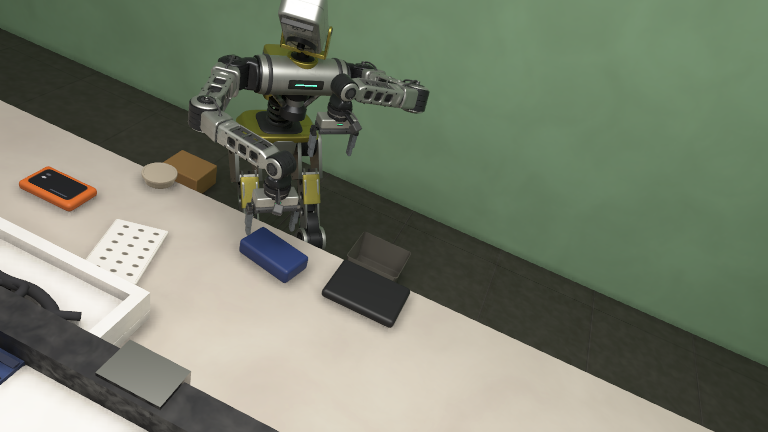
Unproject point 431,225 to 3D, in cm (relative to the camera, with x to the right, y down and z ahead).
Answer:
(27.1, 5.4, 326.1)

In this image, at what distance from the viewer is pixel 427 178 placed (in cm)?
318.7

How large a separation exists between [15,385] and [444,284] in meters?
2.083

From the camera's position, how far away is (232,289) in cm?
152.9

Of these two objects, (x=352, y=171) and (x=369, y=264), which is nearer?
(x=369, y=264)

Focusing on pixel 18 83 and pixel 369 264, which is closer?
pixel 369 264

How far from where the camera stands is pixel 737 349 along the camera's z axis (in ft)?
9.978

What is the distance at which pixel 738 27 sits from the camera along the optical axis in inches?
90.78

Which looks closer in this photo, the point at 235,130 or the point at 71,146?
the point at 235,130

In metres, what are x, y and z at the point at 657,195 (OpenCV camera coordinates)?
(1.325, -0.099, 2.773)

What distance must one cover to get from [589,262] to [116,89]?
2988 mm

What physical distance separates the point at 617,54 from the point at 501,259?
1.218 m

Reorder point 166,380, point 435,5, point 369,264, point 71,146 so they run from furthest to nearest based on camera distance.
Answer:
point 369,264 → point 435,5 → point 71,146 → point 166,380

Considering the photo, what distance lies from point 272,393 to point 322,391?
0.385 ft

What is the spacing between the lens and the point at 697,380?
9.238 ft

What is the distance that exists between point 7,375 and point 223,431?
429 mm

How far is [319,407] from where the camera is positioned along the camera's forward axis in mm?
1320

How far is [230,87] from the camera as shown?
1679mm

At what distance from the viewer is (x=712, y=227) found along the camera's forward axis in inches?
108.53

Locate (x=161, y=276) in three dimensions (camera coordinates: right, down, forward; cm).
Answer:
(-58.4, 15.9, 150.3)

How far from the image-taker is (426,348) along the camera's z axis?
60.51 inches

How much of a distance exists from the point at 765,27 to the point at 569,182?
102.9cm

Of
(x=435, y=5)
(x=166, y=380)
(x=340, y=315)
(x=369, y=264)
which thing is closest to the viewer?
(x=166, y=380)
